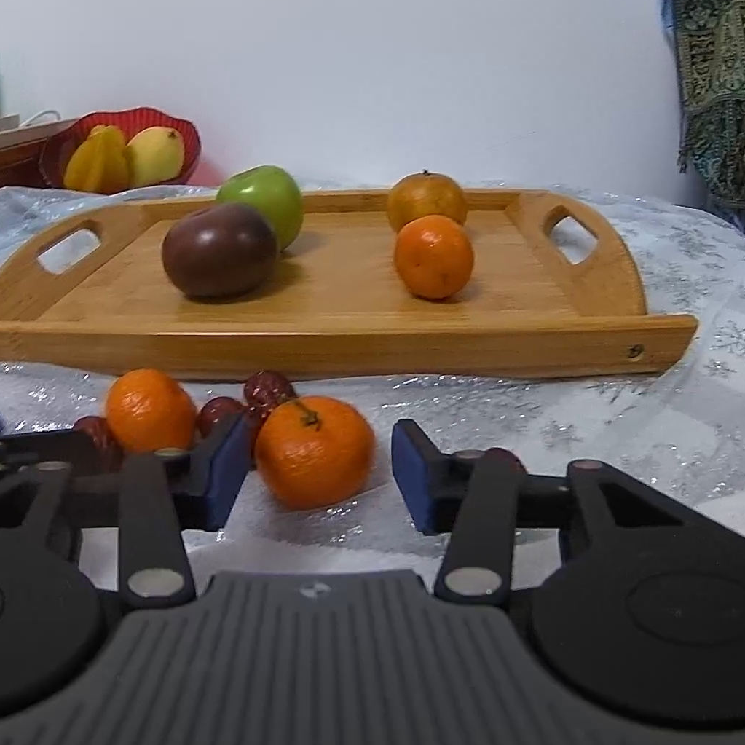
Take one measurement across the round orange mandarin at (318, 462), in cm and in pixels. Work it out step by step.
Real size ≈ 3.0 cm
Edges: (302, 398), (329, 506)
Size in the image = √((329 − 302)² + (506 − 398)²) = 111 px
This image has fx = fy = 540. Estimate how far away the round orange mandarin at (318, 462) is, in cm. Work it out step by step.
Distance from the camera = focal length × real size ÷ size in the image = 540 × 3.0 ÷ 111 = 14.6 cm
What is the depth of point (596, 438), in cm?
18.5
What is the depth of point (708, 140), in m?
0.541
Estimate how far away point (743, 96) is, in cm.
49.4
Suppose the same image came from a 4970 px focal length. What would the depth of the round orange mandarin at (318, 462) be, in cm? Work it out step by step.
Distance from the camera = focal length × real size ÷ size in the image = 4970 × 3.0 ÷ 111 = 134.3 cm
